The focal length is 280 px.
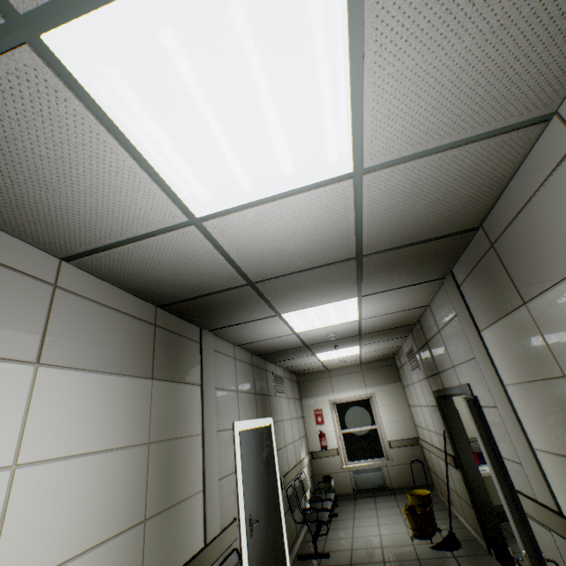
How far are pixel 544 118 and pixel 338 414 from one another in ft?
27.9

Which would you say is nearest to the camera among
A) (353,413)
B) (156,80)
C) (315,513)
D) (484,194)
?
(156,80)

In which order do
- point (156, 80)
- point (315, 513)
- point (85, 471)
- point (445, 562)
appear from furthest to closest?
point (315, 513), point (445, 562), point (85, 471), point (156, 80)

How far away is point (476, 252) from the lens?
2.49 metres

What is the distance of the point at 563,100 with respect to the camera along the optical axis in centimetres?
137

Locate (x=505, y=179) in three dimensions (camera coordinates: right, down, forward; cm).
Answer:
(142, -67, 181)

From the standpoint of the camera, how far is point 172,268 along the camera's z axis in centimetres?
219

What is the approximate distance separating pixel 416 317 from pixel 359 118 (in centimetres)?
398

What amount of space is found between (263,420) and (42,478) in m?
3.84

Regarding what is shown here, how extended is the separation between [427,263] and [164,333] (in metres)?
2.70

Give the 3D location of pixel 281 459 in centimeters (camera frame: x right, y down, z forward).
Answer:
(-3, 342, 549)

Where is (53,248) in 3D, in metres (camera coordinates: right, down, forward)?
(-1.44, -0.22, 1.78)

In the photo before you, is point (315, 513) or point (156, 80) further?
point (315, 513)

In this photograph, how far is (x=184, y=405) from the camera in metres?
2.87

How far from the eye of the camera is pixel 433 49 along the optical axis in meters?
1.07

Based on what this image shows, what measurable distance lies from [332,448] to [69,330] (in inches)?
315

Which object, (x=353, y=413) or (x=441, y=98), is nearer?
(x=441, y=98)

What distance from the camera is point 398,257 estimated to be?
2.59m

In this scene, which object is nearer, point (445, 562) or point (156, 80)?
point (156, 80)

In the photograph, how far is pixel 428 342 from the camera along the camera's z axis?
4586 mm

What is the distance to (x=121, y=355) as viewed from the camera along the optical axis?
223 centimetres

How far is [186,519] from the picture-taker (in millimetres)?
2502

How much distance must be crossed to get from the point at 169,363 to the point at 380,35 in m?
2.86
